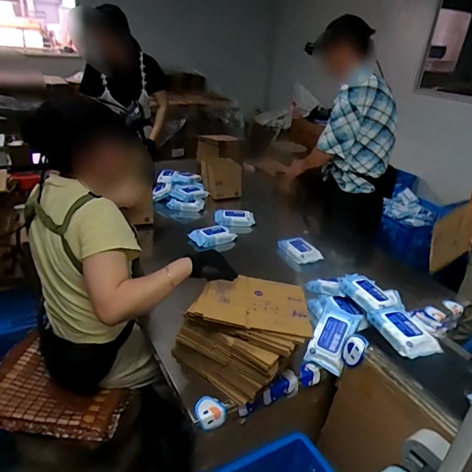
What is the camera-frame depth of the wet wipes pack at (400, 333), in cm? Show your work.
Edge pixels: (367, 314), (442, 351)
Actual size parallel to the image plane ≈ 22.1 cm
Apparent size = √((442 − 367)² + (351 − 314)²) = 84 px
Focal length ≈ 390 px
Depth = focal length × actual size / apparent size = 390 × 22.1 / 84 = 102.6 cm
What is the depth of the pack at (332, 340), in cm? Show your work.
Edge pixels: (342, 310), (320, 366)
Actual size parallel to the image plane ≈ 17.0 cm
Apparent size = √((342 − 320)² + (366 − 310)²) = 60 px
Depth = focal length × actual size / apparent size = 390 × 17.0 / 60 = 110.5 cm
